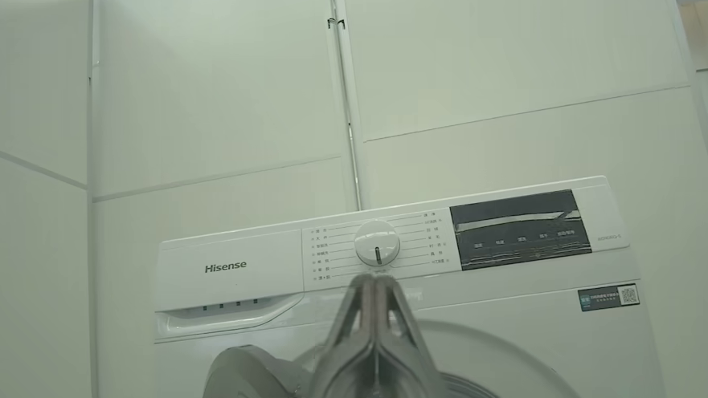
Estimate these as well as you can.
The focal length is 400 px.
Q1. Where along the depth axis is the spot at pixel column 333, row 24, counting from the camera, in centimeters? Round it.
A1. 104 cm

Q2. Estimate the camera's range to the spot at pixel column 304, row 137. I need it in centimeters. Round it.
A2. 101 cm

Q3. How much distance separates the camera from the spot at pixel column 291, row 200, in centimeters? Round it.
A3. 100 cm

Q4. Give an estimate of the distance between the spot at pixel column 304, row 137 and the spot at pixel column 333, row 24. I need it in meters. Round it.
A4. 0.31 m

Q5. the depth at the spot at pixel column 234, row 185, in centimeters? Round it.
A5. 103 cm

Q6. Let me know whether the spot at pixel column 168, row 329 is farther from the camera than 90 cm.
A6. no

